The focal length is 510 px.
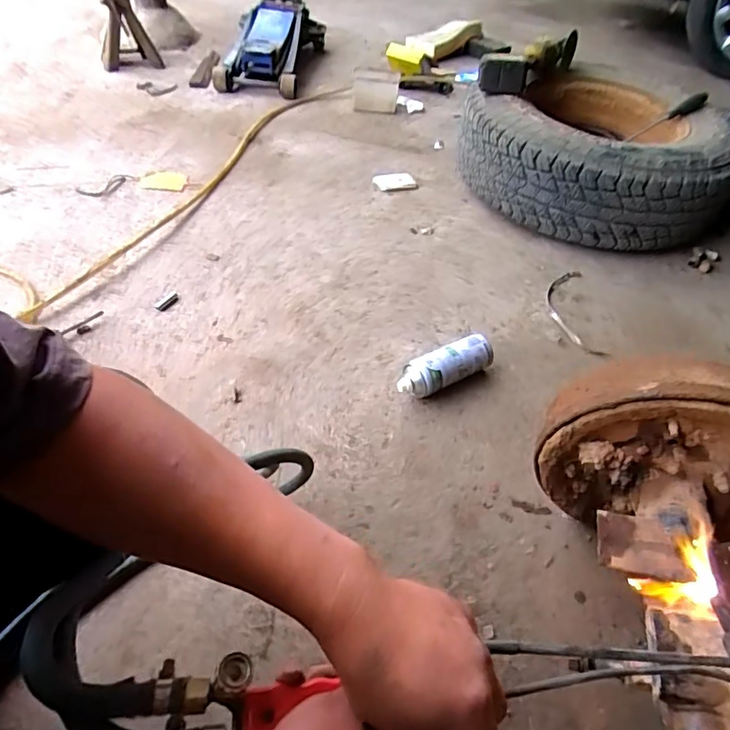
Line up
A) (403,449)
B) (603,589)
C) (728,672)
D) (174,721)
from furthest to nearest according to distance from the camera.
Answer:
(403,449) > (603,589) > (728,672) > (174,721)

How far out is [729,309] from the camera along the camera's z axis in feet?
3.487

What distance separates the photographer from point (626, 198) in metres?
1.022

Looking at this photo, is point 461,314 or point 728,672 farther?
point 461,314

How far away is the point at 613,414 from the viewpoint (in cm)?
56.3

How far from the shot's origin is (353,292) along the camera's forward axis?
40.97 inches

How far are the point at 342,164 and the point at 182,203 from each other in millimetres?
422

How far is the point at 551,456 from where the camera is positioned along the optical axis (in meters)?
0.645

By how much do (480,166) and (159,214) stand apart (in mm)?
760

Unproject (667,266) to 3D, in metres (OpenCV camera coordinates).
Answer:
(0.705, -0.230, 1.150)

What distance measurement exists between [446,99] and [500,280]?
2.904 feet

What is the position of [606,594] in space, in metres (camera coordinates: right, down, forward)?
(0.323, 0.306, 0.683)

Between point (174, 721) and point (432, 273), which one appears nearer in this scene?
point (174, 721)

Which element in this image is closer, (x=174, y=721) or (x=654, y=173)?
(x=174, y=721)

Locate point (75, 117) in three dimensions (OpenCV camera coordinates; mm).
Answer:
(-817, -702, 1429)

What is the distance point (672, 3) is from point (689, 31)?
0.143 meters

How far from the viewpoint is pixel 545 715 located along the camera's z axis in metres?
0.594

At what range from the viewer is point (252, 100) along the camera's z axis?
1.580 metres

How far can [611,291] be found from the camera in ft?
3.625

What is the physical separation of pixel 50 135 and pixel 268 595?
4.966 feet

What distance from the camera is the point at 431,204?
1.275 meters

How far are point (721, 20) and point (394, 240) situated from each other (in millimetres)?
1671

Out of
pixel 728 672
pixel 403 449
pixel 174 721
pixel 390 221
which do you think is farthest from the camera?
pixel 390 221
